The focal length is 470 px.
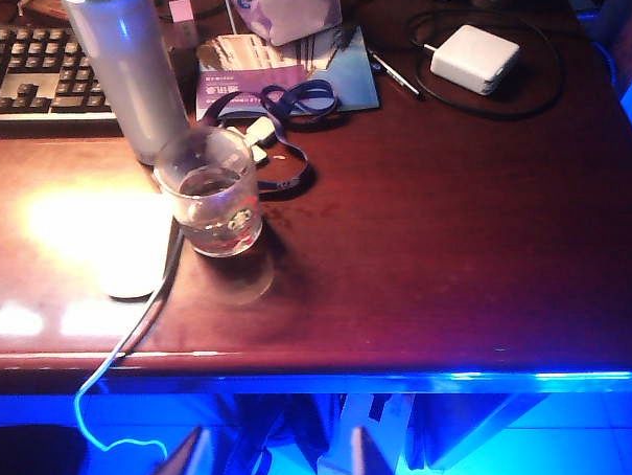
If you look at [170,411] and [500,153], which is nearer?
[500,153]

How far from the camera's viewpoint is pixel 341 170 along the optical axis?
1.649 ft

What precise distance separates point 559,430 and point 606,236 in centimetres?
96.7

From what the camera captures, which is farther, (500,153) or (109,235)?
(500,153)

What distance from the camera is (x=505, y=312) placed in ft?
1.337

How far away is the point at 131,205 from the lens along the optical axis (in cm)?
47.7

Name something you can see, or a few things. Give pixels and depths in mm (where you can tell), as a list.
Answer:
- white bottle (124, 70): 411 mm
- glass cup (209, 190)

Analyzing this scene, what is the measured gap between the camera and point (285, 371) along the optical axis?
389 mm

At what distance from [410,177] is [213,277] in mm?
225

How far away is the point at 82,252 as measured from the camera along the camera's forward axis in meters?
0.448

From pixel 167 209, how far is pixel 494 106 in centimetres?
38.6

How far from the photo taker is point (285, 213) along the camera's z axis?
47.0 centimetres

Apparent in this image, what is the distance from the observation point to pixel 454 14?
663mm

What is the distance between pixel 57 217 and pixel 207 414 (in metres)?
0.875

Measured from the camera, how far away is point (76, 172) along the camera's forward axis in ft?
1.655

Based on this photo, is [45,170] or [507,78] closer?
[45,170]

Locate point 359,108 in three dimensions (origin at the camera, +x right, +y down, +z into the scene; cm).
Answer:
(5.1, -15.0, 55.1)

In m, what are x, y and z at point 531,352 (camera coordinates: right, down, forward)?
(0.177, 0.094, 0.387)
